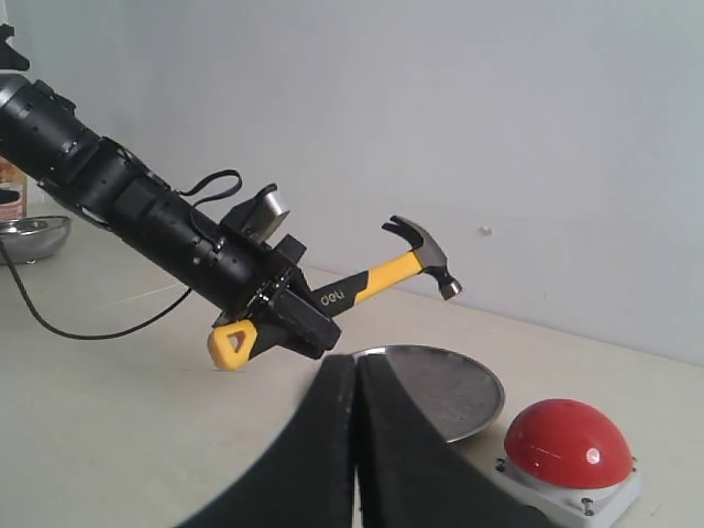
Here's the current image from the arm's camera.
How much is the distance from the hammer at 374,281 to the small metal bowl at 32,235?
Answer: About 104.2 cm
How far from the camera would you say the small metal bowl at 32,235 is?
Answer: About 120.8 cm
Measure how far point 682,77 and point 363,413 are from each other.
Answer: About 59.8 cm
